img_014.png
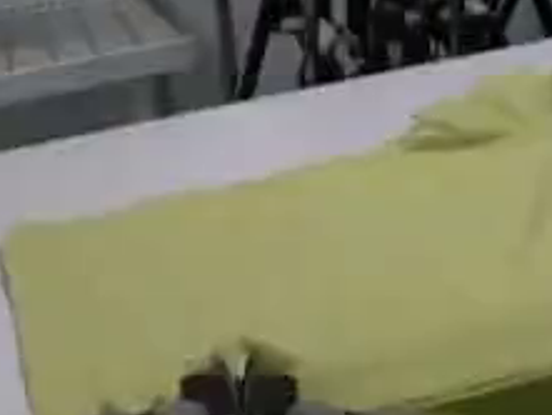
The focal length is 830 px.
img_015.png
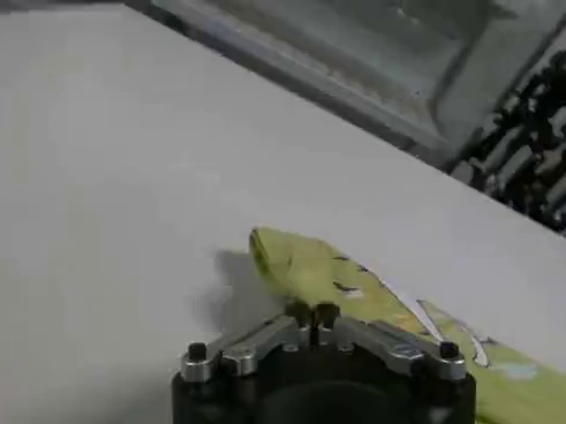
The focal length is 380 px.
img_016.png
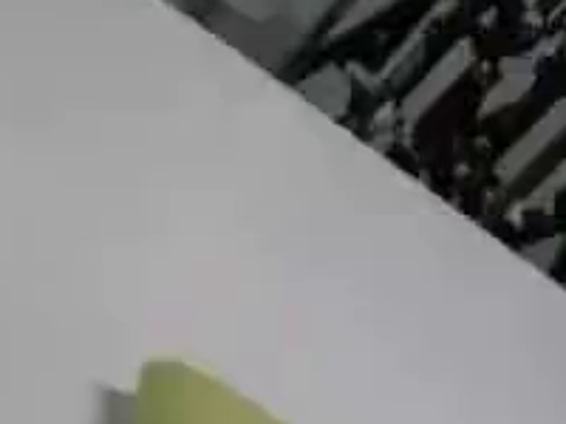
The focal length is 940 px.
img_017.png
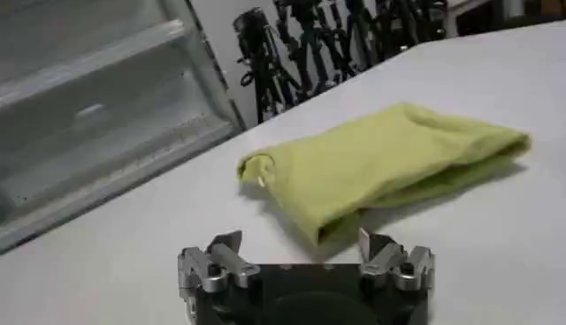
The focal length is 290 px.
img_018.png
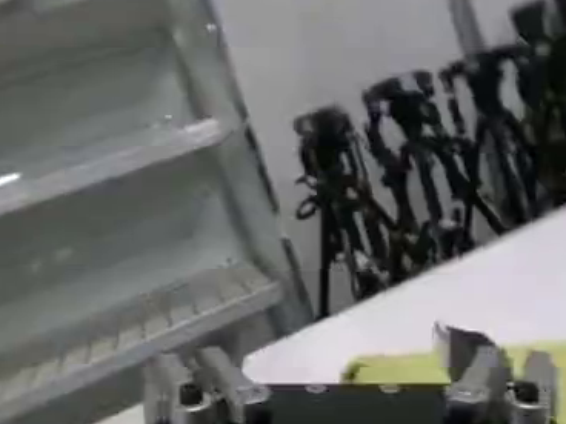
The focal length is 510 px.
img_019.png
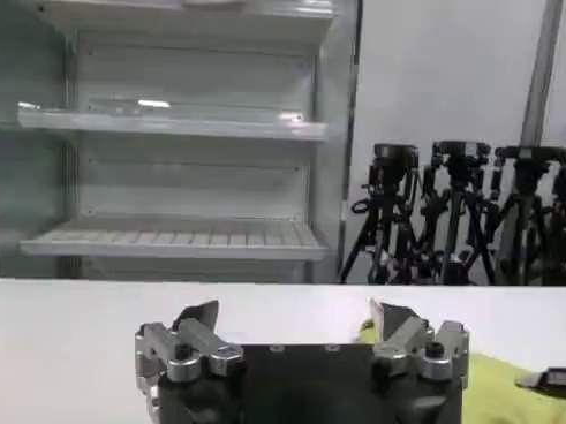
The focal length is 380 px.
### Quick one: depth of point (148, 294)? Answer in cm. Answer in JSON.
{"result_cm": 61.8}

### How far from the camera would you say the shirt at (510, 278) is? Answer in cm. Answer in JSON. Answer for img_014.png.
{"result_cm": 39.9}

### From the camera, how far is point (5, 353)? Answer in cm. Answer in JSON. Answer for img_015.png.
{"result_cm": 16.7}

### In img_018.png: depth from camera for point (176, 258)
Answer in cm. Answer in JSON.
{"result_cm": 139.9}

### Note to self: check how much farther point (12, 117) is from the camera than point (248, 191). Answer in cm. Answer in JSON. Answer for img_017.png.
{"result_cm": 72.4}

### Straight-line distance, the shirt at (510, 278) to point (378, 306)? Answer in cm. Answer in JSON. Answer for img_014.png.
{"result_cm": 6.5}

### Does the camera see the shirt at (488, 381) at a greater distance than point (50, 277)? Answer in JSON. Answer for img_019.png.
{"result": false}

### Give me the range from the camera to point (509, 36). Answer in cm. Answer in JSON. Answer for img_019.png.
{"result_cm": 172.9}

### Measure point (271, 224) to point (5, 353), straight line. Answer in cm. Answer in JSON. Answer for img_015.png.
{"result_cm": 19.8}

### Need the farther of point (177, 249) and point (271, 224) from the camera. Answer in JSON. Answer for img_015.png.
{"result": "point (271, 224)"}

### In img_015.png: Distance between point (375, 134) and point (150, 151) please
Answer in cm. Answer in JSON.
{"result_cm": 115.1}

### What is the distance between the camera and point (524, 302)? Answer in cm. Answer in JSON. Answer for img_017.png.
{"result_cm": 15.0}

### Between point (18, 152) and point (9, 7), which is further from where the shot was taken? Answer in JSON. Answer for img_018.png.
{"result": "point (18, 152)"}

